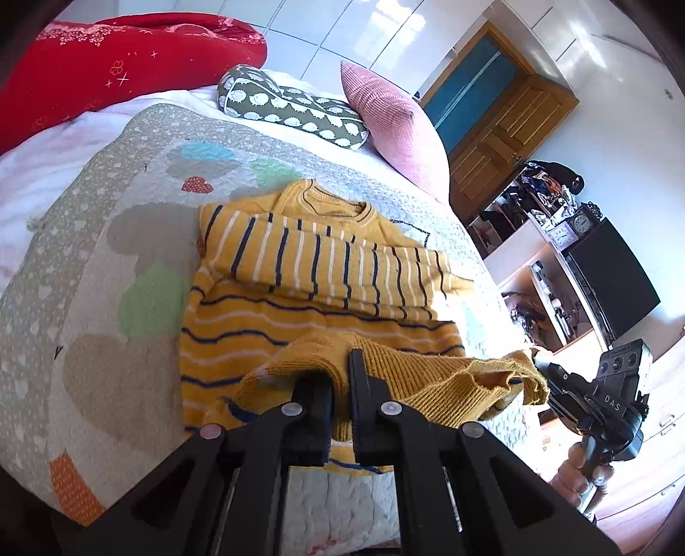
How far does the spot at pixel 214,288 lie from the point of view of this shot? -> Approximately 229 mm.
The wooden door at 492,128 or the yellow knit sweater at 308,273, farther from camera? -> The wooden door.
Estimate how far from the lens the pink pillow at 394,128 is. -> Approximately 500 mm.
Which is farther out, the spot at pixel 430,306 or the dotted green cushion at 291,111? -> The dotted green cushion at 291,111.
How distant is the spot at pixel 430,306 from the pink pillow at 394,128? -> Approximately 407 mm.
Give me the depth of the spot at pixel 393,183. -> Approximately 652 mm.
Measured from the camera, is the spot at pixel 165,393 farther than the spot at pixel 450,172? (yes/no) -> No.
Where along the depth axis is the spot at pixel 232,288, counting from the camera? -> Approximately 236 mm.
